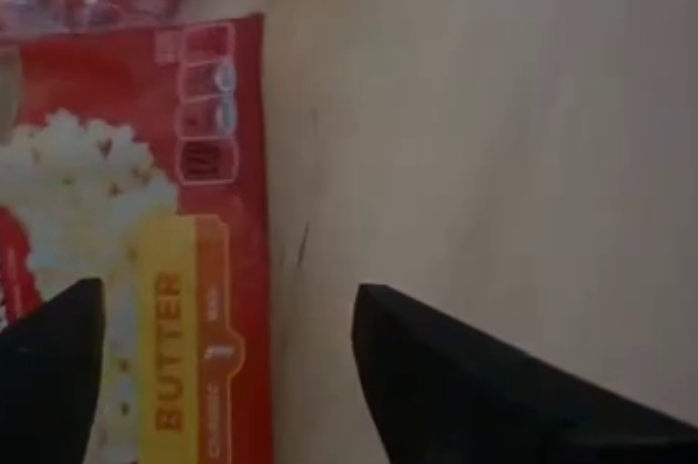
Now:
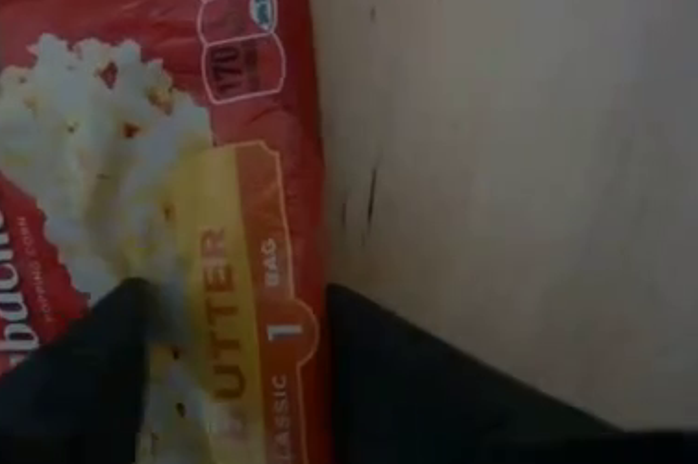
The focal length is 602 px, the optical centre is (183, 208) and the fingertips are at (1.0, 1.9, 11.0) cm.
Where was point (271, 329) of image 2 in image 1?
[208, 350]
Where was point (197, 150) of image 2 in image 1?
[164, 215]
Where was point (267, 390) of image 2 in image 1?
[202, 394]
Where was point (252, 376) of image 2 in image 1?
[190, 383]
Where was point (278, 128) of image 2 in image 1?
[230, 207]
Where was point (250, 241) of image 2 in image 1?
[199, 286]
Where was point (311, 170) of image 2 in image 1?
[260, 237]
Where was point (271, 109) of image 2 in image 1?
[225, 193]
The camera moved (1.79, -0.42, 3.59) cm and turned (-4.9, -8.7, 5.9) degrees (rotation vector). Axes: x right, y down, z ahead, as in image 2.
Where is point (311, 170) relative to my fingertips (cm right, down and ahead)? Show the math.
In image 1: (260, 237)
Lens distortion: small
Corrected for the turn = (260, 237) rotated by (4.9, 8.7, -5.9) degrees = (355, 172)
Parallax in x = 355 - 311 = 44 px
Pixels from centre = 355 - 183 = 172 px
Depth = (focal length * move right - pixels from centre * move ahead) / parallax = (602 * 1.79 - 172 * 3.59) / 44 = (1077.58 - 617.48) / 44 = 460.1 / 44 = 10.5 cm
Right of the camera = (x - centre x) * depth / focal length = (311 - 183) * 10.5 / 602 = 2.2 cm
Down from the camera = (y - centre y) * depth / focal length = (170 - 208) * 10.5 / 602 = -0.7 cm
Offset = (right, down, depth) - fingertips = (2.2, -0.7, 10.5) - (1.0, 1.9, 11.0) = (1.2, -2.6, -0.5) cm
Would closing now pinch that exact spot? no
